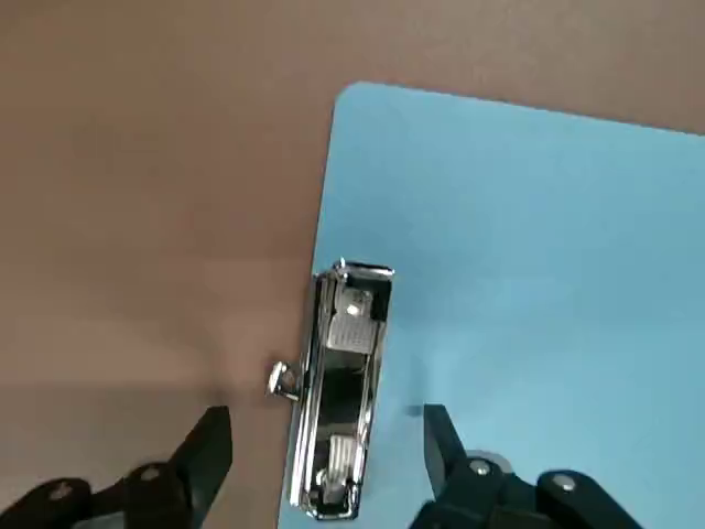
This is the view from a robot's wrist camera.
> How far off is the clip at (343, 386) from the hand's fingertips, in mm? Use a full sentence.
The separation between the fingertips and the clip at (343, 386) measures 12 mm.
